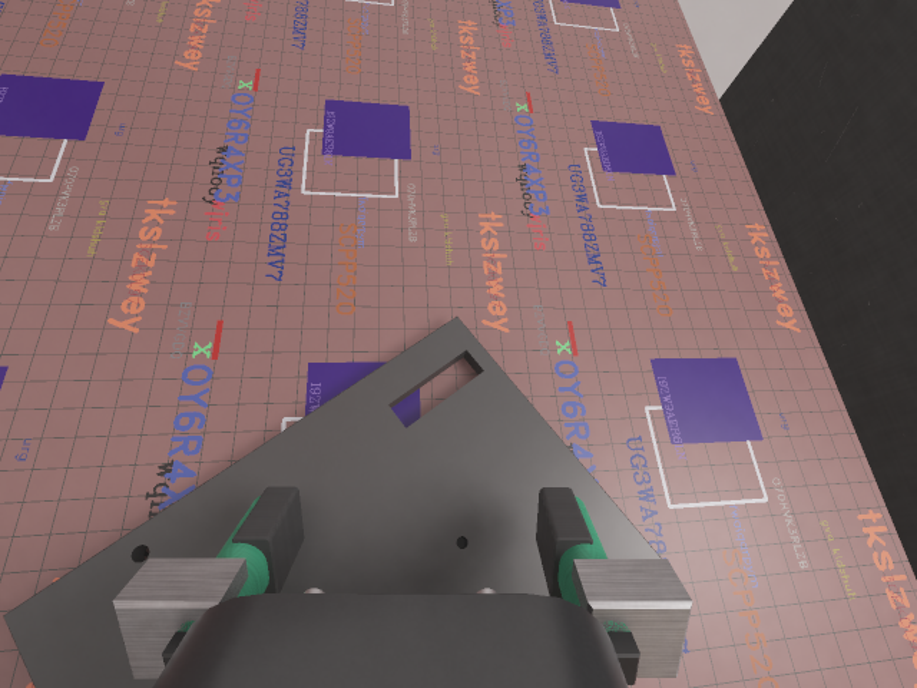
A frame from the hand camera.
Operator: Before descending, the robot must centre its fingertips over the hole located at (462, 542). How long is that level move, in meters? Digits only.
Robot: 0.018
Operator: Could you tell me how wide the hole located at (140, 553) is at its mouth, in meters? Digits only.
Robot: 0.005
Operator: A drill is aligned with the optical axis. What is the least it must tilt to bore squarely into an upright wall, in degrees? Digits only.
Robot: 65
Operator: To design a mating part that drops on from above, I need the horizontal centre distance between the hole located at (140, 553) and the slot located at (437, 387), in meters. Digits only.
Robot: 0.111
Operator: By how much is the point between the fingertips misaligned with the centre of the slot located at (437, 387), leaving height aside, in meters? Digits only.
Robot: 0.049
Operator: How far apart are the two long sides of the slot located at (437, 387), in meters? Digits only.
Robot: 0.012
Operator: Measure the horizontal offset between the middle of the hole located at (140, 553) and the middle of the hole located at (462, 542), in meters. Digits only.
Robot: 0.104
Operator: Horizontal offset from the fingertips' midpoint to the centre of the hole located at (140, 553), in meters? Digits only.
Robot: 0.088
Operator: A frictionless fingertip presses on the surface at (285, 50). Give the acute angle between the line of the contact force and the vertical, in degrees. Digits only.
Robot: 0
